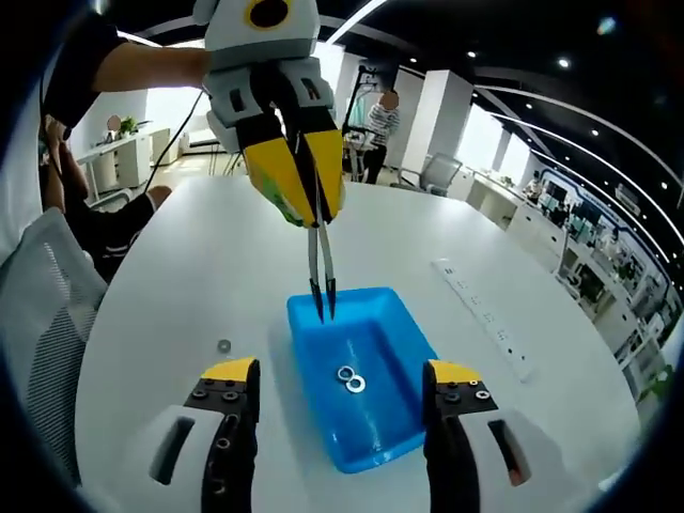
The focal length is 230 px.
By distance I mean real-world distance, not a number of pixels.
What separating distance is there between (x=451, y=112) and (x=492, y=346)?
14.565 feet

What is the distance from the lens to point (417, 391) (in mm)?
197

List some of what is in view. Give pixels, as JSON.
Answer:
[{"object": "tweezers", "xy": [327, 252]}]

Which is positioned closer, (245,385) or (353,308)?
(245,385)

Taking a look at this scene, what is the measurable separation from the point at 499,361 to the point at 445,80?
445.8cm

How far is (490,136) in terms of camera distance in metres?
3.884

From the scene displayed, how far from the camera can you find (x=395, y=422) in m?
0.173

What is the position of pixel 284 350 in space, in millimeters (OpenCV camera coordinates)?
(-62, 93, 220)

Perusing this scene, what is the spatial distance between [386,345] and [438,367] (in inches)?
4.70

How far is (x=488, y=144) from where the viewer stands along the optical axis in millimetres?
4011

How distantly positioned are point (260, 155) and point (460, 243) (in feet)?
1.873

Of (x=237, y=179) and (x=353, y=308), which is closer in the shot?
(x=353, y=308)

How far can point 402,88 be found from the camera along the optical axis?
3347 millimetres

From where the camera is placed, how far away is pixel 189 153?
3.295 m

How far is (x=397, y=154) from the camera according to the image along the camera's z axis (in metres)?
4.156

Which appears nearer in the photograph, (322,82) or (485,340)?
(322,82)

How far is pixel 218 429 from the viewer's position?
68mm

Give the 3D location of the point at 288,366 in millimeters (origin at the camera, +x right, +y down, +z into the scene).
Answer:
(-56, 105, 206)
